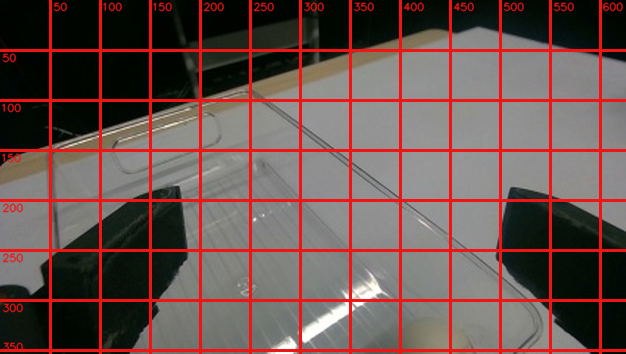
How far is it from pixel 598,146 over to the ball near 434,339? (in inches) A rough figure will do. 13 inches
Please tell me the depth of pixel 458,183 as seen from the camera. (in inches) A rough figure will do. 12 inches
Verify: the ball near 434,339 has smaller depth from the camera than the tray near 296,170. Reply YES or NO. YES
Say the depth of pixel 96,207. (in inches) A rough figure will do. 11 inches
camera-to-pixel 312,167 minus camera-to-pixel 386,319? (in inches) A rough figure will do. 5 inches
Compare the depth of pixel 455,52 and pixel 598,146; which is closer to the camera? pixel 598,146
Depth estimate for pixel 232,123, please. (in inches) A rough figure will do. 12 inches
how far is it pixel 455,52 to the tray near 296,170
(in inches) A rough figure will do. 16 inches
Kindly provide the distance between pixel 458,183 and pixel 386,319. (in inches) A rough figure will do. 6 inches
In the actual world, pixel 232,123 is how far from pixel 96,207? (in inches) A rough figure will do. 6 inches
